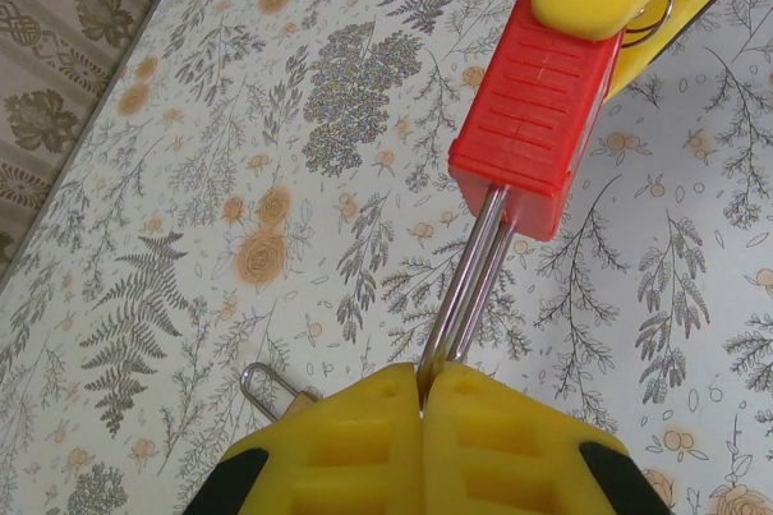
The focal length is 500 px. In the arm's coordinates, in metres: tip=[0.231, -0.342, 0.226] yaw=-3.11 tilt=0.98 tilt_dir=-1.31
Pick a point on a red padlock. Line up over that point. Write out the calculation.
Red padlock: pixel (529, 113)
Where the gripper would land: (546, 443)
Gap right in the picture ≈ 0.027 m, after correcting for the viewing angle (in raw pixels, the point is left of the landing spot)
Gap up in the picture ≈ 0.040 m
Picture right, in the arm's axes = (cos(yaw), sin(yaw)) = (cos(-3.11), sin(-3.11)) = (-1.000, -0.032)
Picture up, in the arm's axes = (-sin(yaw), cos(yaw)) = (0.032, -1.000)
Move = gap right × picture right + gap up × picture up = 0.027 × (-1.000, -0.032) + 0.040 × (0.032, -1.000) = (-0.026, -0.041) m
Target = tip + move = (0.231, -0.342) + (-0.026, -0.041) = (0.205, -0.383) m
Length of the move = √((-0.026)² + (-0.041)²) = 0.049 m
Lined up already (within 0.02 m)? 0.049 ≥ 0.02, so no
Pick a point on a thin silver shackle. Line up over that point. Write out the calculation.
Thin silver shackle: pixel (468, 272)
Where the gripper would land: (546, 443)
Gap right in the picture ≈ 0.013 m, after correcting for the viewing angle (in raw pixels, the point is left of the landing spot)
Gap up in the picture ≈ 0.017 m
Picture right, in the arm's axes = (cos(yaw), sin(yaw)) = (cos(-3.11), sin(-3.11)) = (-1.000, -0.032)
Picture up, in the arm's axes = (-sin(yaw), cos(yaw)) = (0.032, -1.000)
Move = gap right × picture right + gap up × picture up = 0.013 × (-1.000, -0.032) + 0.017 × (0.032, -1.000) = (-0.012, -0.017) m
Target = tip + move = (0.231, -0.342) + (-0.012, -0.017) = (0.219, -0.359) m
Length of the move = √((-0.012)² + (-0.017)²) = 0.021 m
Lined up already (within 0.02 m)? 0.021 ≥ 0.02, so no
